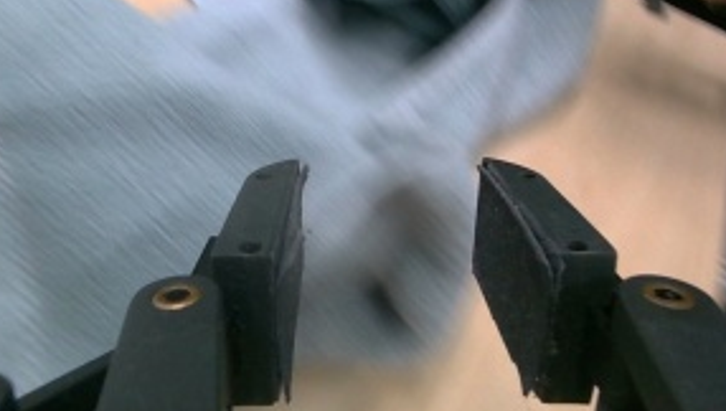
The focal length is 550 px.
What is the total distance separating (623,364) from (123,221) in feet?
0.463

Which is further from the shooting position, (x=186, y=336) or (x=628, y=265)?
(x=628, y=265)

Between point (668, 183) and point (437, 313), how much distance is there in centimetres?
21.5

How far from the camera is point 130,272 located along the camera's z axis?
0.167 meters

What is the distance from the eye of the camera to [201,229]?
6.91 inches

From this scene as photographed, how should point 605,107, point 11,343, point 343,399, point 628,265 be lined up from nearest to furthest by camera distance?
point 11,343 → point 343,399 → point 628,265 → point 605,107

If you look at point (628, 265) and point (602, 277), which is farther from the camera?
point (628, 265)

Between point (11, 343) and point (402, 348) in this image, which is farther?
point (402, 348)

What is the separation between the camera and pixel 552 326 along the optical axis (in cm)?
7.8

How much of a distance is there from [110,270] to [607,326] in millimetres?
141

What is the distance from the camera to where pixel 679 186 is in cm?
33.9

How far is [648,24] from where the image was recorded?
1.647 ft

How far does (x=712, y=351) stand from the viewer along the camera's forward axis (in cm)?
6.3

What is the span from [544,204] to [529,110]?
27.6 cm

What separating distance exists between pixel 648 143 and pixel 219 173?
30.0 centimetres

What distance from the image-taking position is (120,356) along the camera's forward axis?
0.060 meters

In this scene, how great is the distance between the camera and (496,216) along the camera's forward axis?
9.7cm

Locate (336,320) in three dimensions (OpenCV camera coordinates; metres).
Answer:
(-0.009, 0.039, 0.190)

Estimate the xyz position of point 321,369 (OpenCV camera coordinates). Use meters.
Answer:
(-0.015, 0.058, 0.199)

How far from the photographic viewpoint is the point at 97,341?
16.6 centimetres

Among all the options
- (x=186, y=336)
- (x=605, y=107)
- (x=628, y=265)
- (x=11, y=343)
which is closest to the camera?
(x=186, y=336)

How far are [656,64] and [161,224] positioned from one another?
1.392ft

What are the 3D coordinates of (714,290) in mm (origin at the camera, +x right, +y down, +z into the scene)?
(176, 42, 286)
